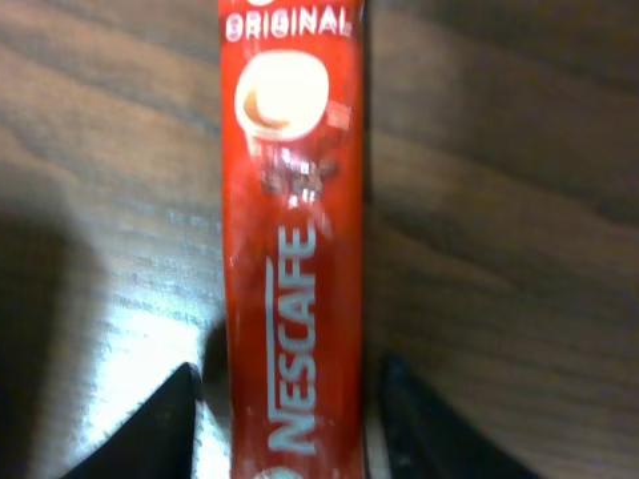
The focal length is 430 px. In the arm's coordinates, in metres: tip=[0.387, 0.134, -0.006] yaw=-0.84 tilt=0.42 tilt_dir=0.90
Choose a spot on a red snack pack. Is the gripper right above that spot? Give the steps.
Red snack pack: at (289, 39)
Spot straight below the gripper: (277, 395)
Error right in the picture ~ 0.002 m
Error up in the picture ~ 0.073 m
Picture right, in the arm's axes = (cos(yaw), sin(yaw)) = (cos(-0.84), sin(-0.84)) = (0.667, -0.745)
Picture up, in the arm's axes = (-sin(yaw), cos(yaw)) = (0.745, 0.667)
Move = error right * picture right + error up * picture up = 0.002 * (0.667, -0.745) + 0.073 * (0.745, 0.667) = (0.056, 0.047) m
New position = tip + move = (0.387, 0.134) + (0.056, 0.047) = (0.443, 0.181) m
Length of the move = sqrt(0.056**2 + 0.047**2) = 0.073 m
Lined up (within 0.02 m)? 0.073 >= 0.02, so no
